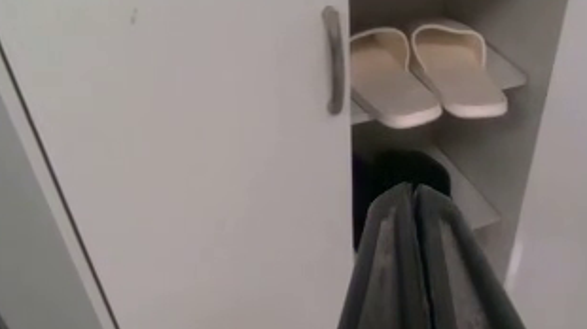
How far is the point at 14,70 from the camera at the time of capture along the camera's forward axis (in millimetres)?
455

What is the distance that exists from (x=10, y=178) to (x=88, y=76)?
16.79 inches

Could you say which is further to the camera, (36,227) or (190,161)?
(36,227)

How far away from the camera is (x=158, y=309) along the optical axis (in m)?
0.680

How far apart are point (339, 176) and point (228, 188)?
0.420 ft

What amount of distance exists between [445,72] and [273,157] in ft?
0.750

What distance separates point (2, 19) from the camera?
43.8cm

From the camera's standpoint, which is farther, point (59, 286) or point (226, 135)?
point (59, 286)

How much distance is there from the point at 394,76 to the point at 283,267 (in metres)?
0.257

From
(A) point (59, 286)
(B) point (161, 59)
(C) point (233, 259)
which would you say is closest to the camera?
(B) point (161, 59)

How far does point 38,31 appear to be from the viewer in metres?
0.444

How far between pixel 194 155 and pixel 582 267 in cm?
55.4

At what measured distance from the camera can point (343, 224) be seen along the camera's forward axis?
0.727m

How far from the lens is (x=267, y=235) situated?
0.696 m

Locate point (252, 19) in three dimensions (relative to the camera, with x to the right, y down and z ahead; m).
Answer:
(-0.031, -0.115, 0.523)

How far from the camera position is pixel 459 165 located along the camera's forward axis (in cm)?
90.7

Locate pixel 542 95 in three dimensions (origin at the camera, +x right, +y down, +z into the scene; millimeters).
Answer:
(295, -82, 716)

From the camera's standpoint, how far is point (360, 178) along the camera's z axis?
864mm

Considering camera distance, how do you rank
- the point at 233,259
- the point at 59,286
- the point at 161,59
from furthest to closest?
the point at 59,286 > the point at 233,259 > the point at 161,59

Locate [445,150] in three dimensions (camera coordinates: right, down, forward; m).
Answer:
(0.233, -0.021, 0.931)

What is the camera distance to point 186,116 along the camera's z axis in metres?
0.550

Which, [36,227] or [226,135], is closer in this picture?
[226,135]

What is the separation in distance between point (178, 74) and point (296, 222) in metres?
0.252
